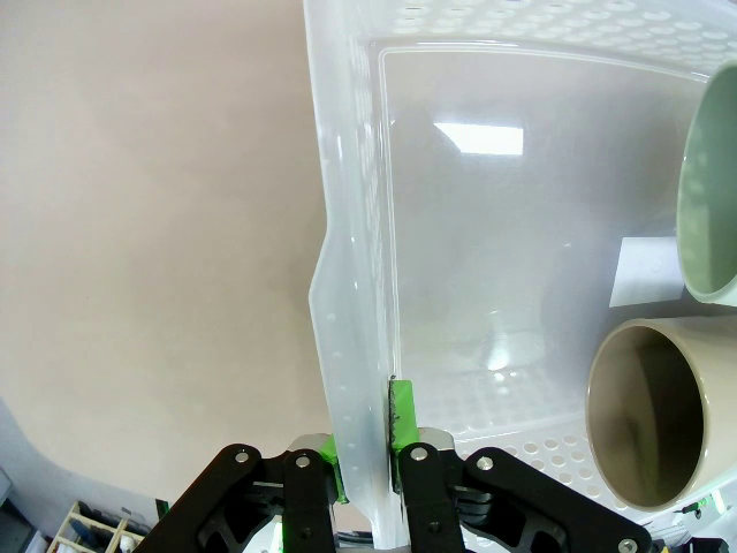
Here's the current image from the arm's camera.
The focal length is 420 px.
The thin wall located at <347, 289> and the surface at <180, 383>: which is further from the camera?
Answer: The surface at <180, 383>
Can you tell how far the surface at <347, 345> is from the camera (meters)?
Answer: Approx. 0.096m
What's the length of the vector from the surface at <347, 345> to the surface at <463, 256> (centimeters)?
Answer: Approx. 10.7cm
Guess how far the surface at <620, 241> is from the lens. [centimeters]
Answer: Approx. 17.9cm
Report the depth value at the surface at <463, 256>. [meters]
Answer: Approx. 0.187m
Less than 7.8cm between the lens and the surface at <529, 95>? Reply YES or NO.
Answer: NO
